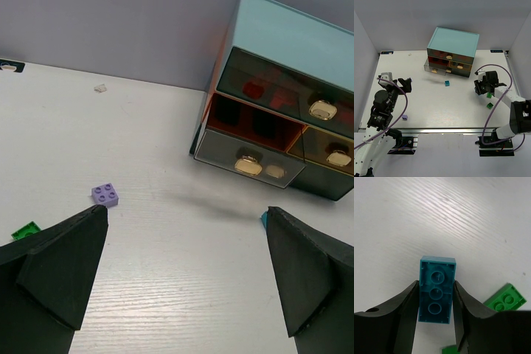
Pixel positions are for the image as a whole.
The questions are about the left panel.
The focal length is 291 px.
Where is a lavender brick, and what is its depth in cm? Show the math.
Pixel: (105, 194)
Edge pixels: (93, 200), (117, 193)
Size in the image = sqrt((117 - 93)**2 + (200 - 193)**2) = 25 px
True size ~ 3.7 cm
Distance from the camera = focal length * true size / size in the image = 291 * 3.7 / 25 = 43.1 cm
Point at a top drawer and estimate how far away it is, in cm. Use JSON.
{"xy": [320, 104], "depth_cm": 42.8}
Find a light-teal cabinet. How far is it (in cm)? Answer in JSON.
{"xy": [312, 44], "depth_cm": 48.0}
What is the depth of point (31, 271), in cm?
8.3
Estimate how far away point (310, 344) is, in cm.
9.2
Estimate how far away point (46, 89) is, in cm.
57.1
